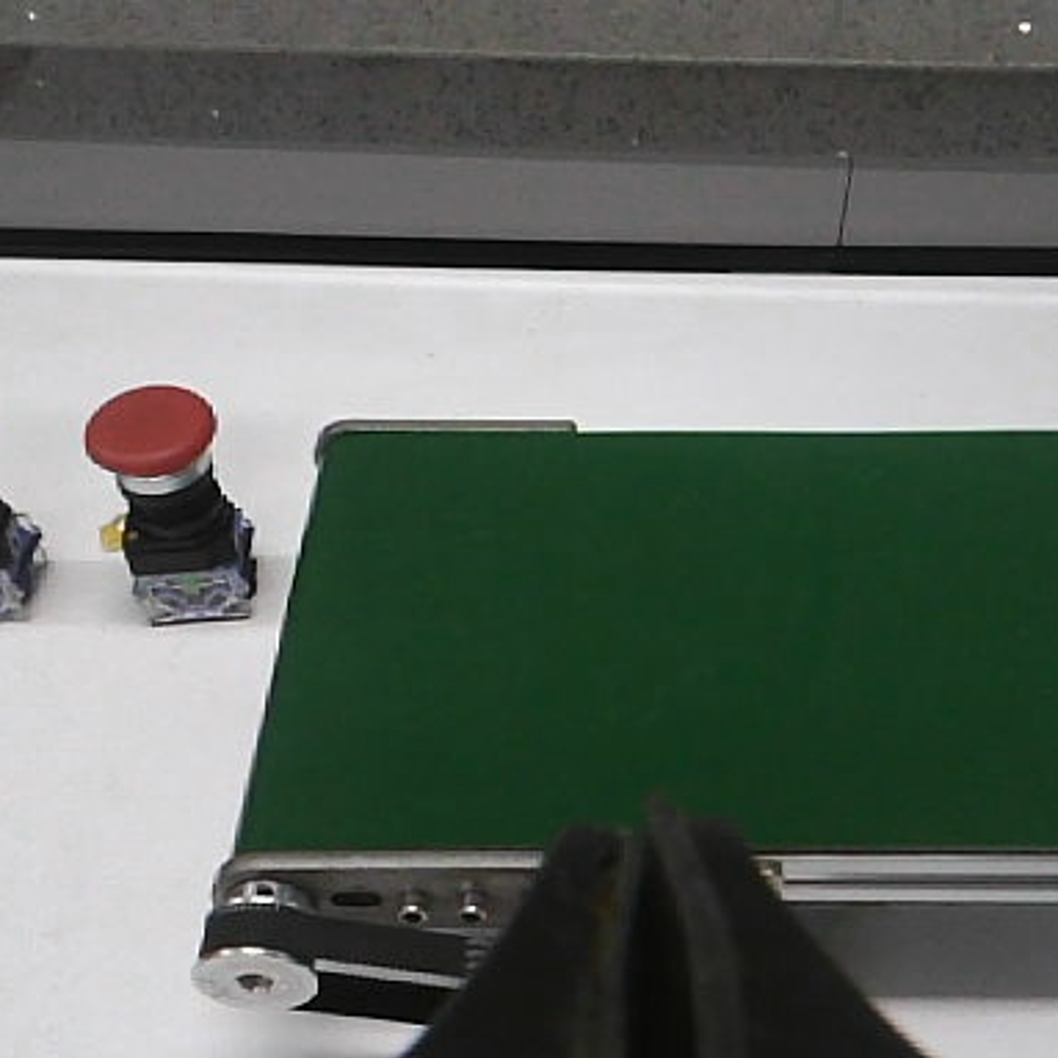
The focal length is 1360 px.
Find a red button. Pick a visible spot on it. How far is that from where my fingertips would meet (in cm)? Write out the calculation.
Where the fingertips would meet: pixel (630, 994), depth: about 11.6 cm
Red button: pixel (150, 429), depth: about 41.1 cm
Ahead = object depth - fingertip depth = 41.1 - 11.6 = 29.5 cm
Right of the fingertips: about -14.5 cm
Down from the fingertips: about -8.6 cm
Total distance = sqrt(ahead^2 + right^2 + down^2) = sqrt(29.5^2 + (-14.5)^2 + (-8.6)^2) = 34.0 cm
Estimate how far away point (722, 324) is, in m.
0.57
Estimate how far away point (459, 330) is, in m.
0.57
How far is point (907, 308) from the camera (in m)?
0.58
